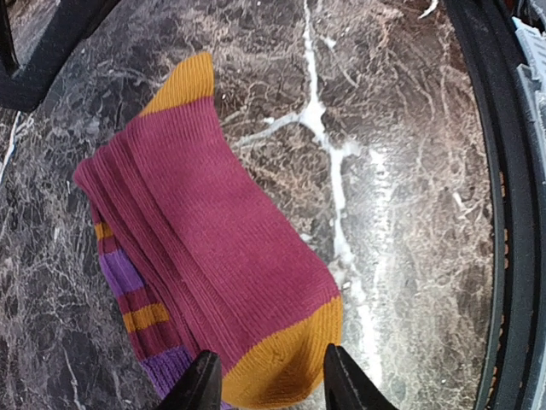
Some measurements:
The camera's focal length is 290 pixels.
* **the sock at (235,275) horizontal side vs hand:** left
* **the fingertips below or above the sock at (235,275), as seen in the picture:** below
